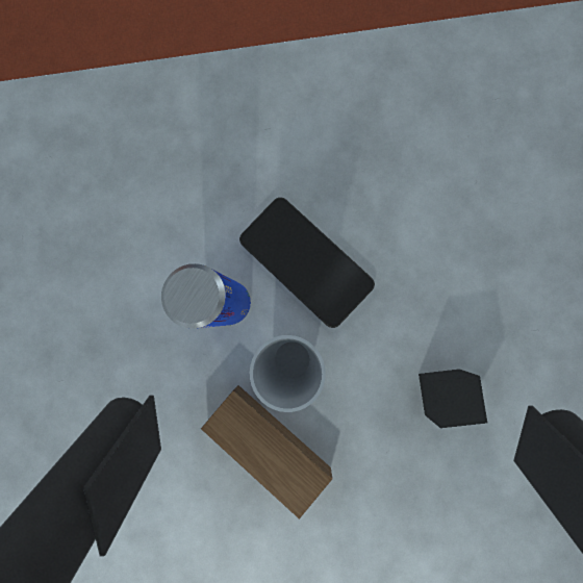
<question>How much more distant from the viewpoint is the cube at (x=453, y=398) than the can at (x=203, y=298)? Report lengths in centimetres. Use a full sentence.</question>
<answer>The depth of the cube at (x=453, y=398) exceeds that of the can at (x=203, y=298) by 6.9 centimetres.</answer>
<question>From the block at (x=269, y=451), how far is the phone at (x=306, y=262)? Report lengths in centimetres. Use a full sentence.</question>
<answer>The 3D distance between the block at (x=269, y=451) and the phone at (x=306, y=262) comes to 21.1 centimetres.</answer>
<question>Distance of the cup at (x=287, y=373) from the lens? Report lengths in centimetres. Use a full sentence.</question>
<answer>The camera is separated from the cup at (x=287, y=373) by 39.4 centimetres.</answer>
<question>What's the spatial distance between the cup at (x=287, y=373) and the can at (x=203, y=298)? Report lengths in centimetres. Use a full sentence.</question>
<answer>The direct distance between the cup at (x=287, y=373) and the can at (x=203, y=298) works out to 16.4 centimetres.</answer>
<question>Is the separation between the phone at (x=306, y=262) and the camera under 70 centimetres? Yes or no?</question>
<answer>Yes.</answer>
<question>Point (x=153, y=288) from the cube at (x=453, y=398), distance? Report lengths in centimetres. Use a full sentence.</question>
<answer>The distance separating point (x=153, y=288) and the cube at (x=453, y=398) is roughly 35.5 centimetres.</answer>
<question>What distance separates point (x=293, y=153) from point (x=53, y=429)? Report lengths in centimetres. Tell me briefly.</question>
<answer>The distance separating point (x=293, y=153) and point (x=53, y=429) is roughly 43.8 centimetres.</answer>
